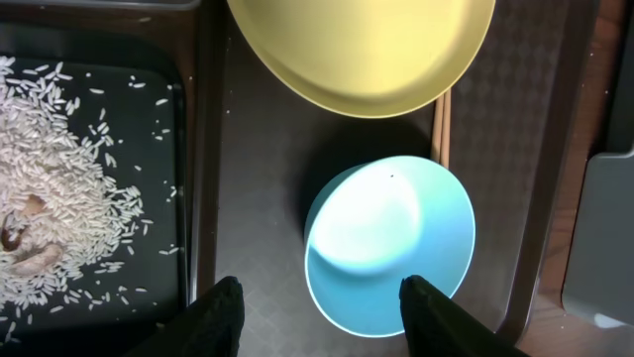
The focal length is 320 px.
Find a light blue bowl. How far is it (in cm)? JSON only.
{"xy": [390, 223], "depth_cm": 25.0}
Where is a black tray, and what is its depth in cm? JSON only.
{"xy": [66, 332], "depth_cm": 19.6}
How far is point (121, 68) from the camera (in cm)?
18.0
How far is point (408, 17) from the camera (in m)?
0.223
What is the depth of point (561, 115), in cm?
28.6
